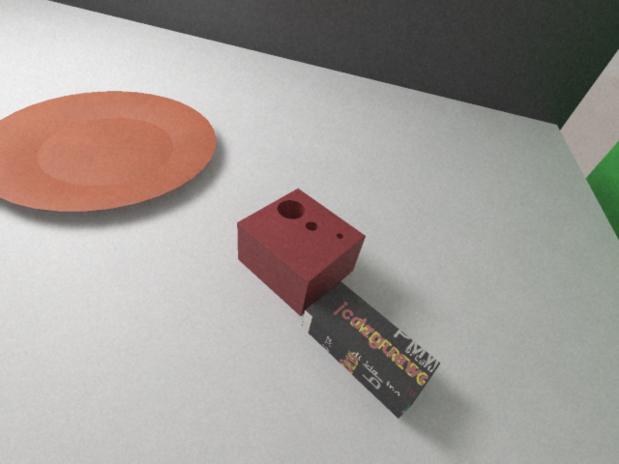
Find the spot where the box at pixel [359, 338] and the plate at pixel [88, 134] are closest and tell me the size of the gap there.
roughly 20.4 centimetres
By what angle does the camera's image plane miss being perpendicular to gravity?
roughly 45 degrees
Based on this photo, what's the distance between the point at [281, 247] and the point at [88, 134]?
roughly 33.2 centimetres
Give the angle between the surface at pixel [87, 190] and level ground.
roughly 16 degrees
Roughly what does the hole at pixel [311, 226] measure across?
roughly 1.2 centimetres
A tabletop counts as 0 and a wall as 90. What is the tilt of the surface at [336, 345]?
roughly 89 degrees
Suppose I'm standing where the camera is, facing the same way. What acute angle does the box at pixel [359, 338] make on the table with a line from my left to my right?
roughly 43 degrees
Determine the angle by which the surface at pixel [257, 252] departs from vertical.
roughly 0 degrees
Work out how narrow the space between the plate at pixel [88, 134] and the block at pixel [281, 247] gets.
roughly 11.0 centimetres
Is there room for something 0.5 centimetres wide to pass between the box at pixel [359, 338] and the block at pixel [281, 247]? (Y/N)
Y
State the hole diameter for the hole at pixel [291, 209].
roughly 2.6 centimetres
